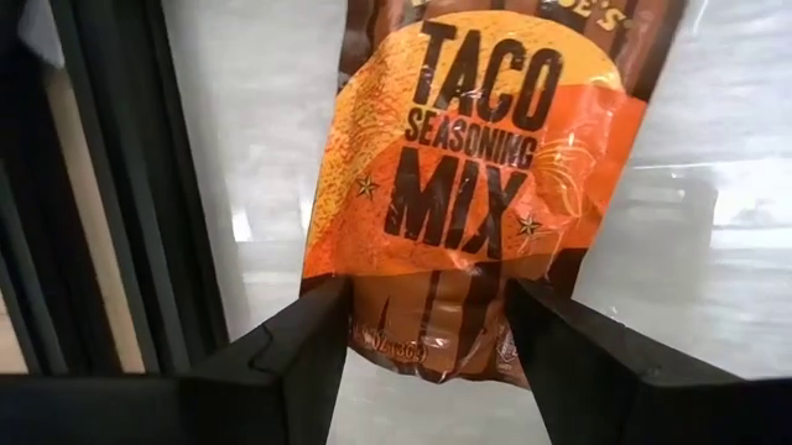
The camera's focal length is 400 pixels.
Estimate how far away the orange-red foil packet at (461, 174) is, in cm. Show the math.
Actual size ≈ 6.9 cm
Edge pixels: (325, 150), (609, 200)
Apparent size = √((609 - 325)² + (200 - 150)²) = 288 px
Depth = focal length · actual size / apparent size = 400 · 6.9 / 288 = 9.6 cm
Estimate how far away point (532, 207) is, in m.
0.094
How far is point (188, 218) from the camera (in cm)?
13.0
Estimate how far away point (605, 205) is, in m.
0.094
